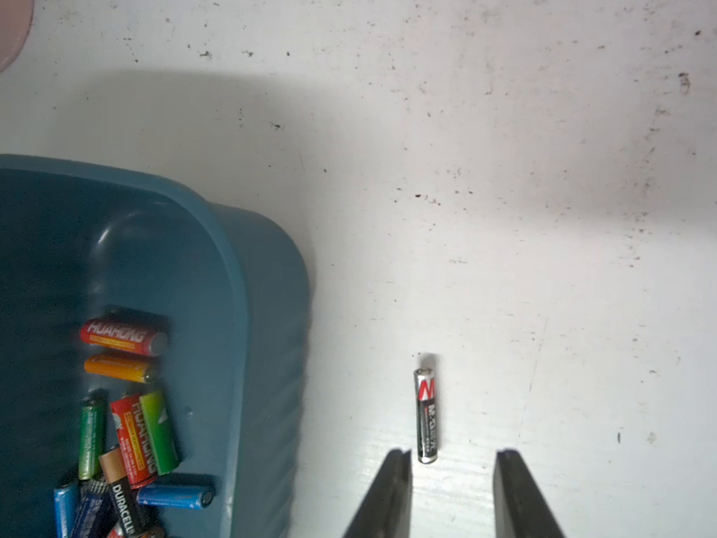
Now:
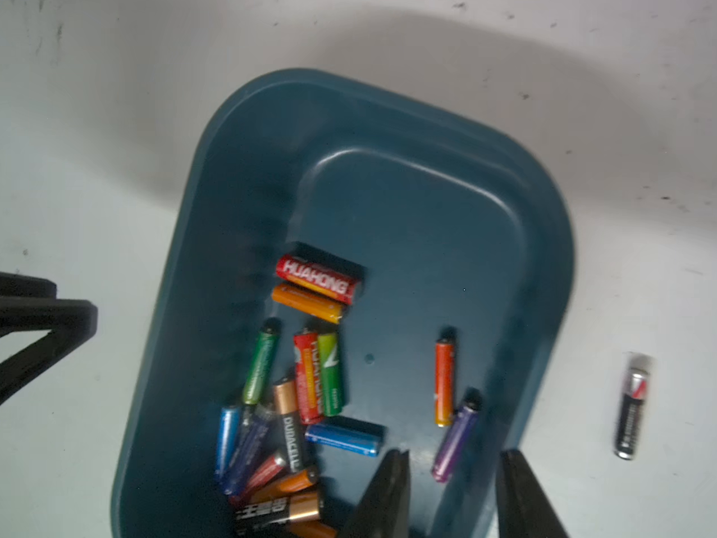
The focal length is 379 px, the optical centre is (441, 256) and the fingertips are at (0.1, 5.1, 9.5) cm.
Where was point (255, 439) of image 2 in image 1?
[88, 514]
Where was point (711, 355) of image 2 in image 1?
[491, 341]
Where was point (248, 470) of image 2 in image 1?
out of view
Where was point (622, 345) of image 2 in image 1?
[410, 348]
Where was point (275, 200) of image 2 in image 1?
[65, 276]
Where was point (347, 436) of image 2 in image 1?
[174, 493]
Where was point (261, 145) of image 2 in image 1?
[13, 231]
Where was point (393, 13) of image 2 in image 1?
[146, 74]
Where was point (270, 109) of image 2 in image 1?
out of view
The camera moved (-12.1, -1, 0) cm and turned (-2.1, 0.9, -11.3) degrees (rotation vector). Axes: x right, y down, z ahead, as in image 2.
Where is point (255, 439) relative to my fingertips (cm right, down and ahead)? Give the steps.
Same point in image 1: (88, 514)
Lens distortion: small
Without the rotation = (88, 514) rotated by (2.1, -0.9, 11.3) degrees = (42, 425)
Disparity in x = 42 - 255 = -213 px
Pixels from centre = 42 - 441 = -399 px
Depth = (focal length * move right - pixels from centre * move ahead) / disparity = (379 * (-12.1) - (-399) * 0) / (-213) = (-4585.9 - 0) / (-213) = -4585.9 / (-213) = 21.5 cm
Right of the camera ~ -10.6 cm
Down from the camera ~ 9.7 cm
From the fingertips = (right, down, depth) - fingertips = (-10.6, 9.7, 21.5) - (0.1, 5.1, 9.5) = (-10.7, 4.6, 12.0) cm
Would the fingertips close on that exact spot? no
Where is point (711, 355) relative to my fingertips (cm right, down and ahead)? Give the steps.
Same point in image 1: (491, 341)
Lens distortion: small
Without the rotation = (491, 341) rotated by (2.1, -0.9, 11.3) degrees = (469, 334)
Disparity in x = 469 - 711 = -242 px
Pixels from centre = 469 - 441 = 28 px
Depth = (focal length * move right - pixels from centre * move ahead) / disparity = (379 * (-12.1) - 28 * 0) / (-242) = (-4585.9 - 0) / (-242) = -4585.9 / (-242) = 18.9 cm
Right of the camera ~ 13.4 cm
Down from the camera ~ 4.6 cm
From the fingertips = (right, down, depth) - fingertips = (13.4, 4.6, 18.9) - (0.1, 5.1, 9.5) = (13.3, -0.5, 9.4) cm
Would the fingertips close on that exact spot? no
